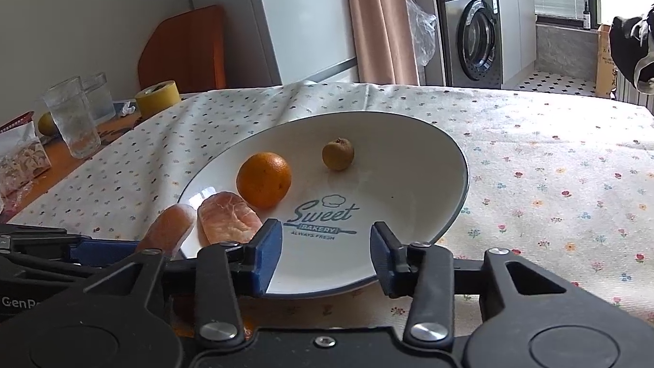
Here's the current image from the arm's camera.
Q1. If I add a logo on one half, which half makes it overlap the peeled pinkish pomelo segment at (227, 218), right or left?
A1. left

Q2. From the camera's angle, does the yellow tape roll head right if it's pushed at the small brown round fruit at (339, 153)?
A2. yes

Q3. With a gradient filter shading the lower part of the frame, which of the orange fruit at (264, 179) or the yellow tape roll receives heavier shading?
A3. the orange fruit

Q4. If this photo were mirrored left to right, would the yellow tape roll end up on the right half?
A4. yes

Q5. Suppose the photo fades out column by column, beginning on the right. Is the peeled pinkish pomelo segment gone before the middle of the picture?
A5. no

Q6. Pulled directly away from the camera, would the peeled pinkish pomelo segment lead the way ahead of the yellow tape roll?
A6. no

